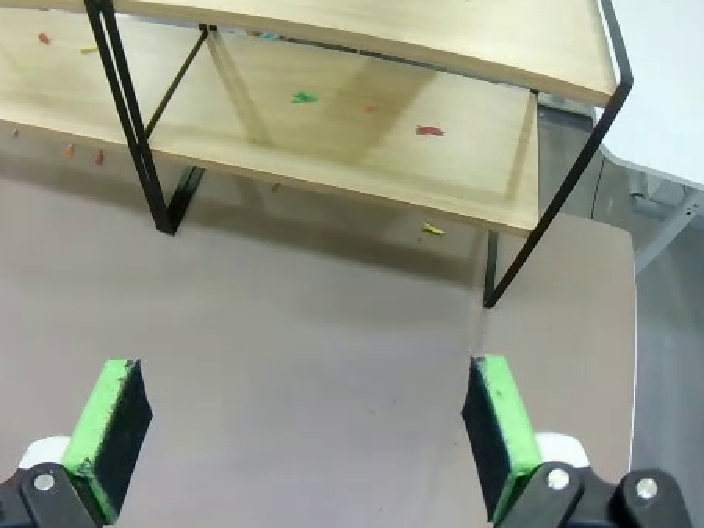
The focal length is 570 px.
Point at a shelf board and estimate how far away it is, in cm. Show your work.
Location: (351, 143)
Edge pixels: (179, 88), (537, 165)
Apparent span = sqrt((537 - 179)**2 + (165 - 88)**2) = 366 px
True span ~ 39.2 cm
Distance = focal length * true span / apparent span = 570 * 39.2 / 366 = 61.0 cm
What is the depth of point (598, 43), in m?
0.393
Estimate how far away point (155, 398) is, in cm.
57.7
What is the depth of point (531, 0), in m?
0.418
